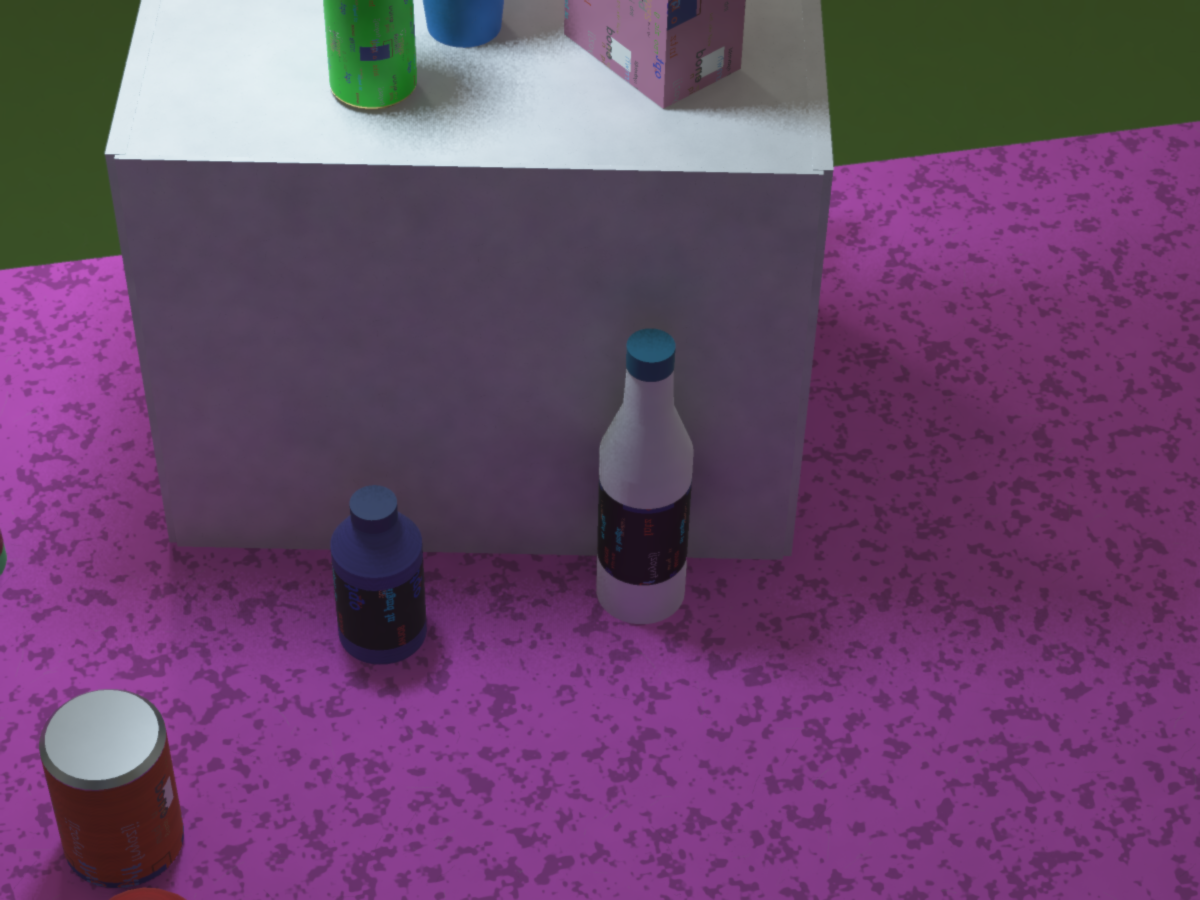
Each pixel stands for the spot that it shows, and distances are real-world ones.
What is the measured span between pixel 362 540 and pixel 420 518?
0.381 feet

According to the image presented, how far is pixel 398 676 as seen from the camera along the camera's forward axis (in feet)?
5.342

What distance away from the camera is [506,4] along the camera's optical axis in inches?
61.58

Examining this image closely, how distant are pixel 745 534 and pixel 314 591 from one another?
0.967 ft

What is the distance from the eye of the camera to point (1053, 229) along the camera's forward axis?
1.946 meters

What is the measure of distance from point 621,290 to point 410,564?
0.735 feet

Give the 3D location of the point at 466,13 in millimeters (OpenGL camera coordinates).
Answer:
(-81, 266, -1511)

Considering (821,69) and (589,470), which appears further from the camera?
(589,470)

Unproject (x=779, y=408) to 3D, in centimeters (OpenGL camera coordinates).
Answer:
(11.6, 2.7, -159.7)

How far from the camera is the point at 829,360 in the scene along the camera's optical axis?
1840mm

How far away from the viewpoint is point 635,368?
151.4cm

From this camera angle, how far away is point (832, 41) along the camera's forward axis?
3.462 meters

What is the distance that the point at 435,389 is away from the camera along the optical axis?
158.9cm

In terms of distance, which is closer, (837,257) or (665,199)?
(665,199)

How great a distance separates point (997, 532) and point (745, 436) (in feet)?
0.727

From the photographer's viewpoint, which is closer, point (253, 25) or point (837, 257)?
point (253, 25)

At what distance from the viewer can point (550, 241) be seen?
149.6 centimetres
